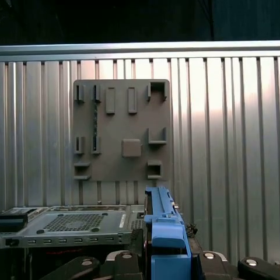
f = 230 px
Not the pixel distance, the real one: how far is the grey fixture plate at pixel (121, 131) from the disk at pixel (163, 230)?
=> 38.1 cm
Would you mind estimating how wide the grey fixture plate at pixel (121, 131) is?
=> 21.0 cm
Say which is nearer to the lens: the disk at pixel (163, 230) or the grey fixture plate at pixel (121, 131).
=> The disk
